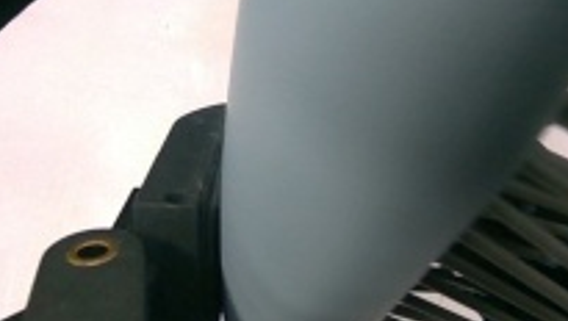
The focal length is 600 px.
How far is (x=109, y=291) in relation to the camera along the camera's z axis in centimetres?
6.7

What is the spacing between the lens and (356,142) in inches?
2.01

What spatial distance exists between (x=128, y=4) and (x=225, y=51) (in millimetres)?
128

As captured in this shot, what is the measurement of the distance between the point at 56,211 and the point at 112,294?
0.372 m

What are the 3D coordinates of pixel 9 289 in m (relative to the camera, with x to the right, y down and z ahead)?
(-0.173, 0.081, 0.385)

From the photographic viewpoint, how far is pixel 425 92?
45 mm

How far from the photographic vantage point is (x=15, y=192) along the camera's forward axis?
0.434 m

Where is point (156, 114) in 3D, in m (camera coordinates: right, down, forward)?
(-0.093, -0.034, 0.442)

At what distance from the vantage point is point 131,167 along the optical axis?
41.8 centimetres

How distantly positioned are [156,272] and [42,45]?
1.659 ft

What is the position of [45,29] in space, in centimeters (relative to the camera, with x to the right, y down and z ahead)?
(-21.5, -12.0, 54.3)

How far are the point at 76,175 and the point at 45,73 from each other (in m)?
0.126

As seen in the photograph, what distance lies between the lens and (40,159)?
1.466 ft

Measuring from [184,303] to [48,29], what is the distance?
0.523 m

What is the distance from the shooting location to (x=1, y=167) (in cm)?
45.2

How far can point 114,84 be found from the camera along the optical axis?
1.558 feet

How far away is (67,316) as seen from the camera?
0.208 feet

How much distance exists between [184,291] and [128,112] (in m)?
0.391
